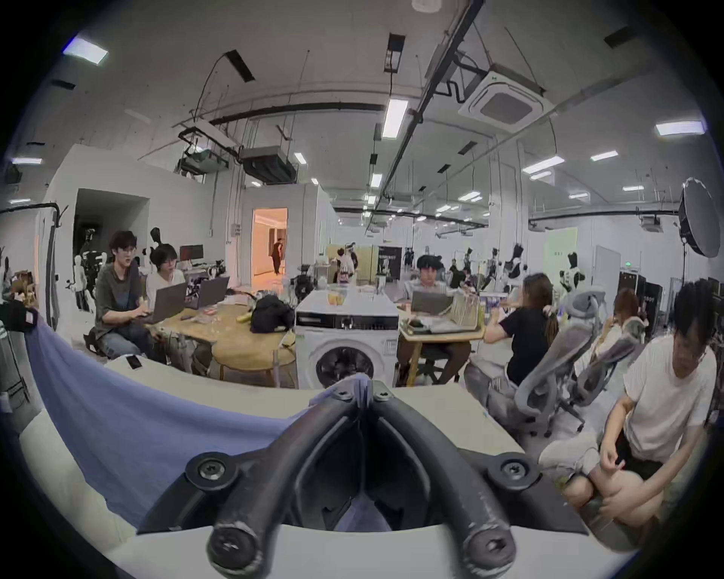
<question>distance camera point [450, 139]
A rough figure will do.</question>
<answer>around 507 cm</answer>
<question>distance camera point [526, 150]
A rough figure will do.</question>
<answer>around 434 cm</answer>
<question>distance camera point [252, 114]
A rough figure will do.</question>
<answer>around 265 cm</answer>
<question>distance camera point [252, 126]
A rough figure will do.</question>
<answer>around 435 cm</answer>
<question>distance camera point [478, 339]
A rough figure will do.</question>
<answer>around 115 cm</answer>
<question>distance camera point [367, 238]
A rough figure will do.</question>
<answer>around 748 cm</answer>
